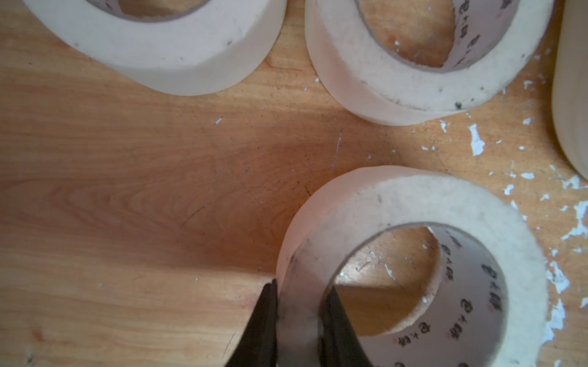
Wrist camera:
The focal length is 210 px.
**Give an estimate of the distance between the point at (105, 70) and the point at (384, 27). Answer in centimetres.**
13.7cm

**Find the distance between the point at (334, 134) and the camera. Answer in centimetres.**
11.3cm

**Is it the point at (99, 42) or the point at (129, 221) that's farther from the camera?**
the point at (129, 221)

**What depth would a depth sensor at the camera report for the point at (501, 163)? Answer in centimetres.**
12.1cm

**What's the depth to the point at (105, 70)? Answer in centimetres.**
9.2cm

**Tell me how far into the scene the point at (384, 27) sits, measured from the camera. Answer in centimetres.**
10.9cm

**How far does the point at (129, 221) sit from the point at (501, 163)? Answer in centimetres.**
20.6cm

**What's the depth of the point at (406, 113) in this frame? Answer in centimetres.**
8.9cm

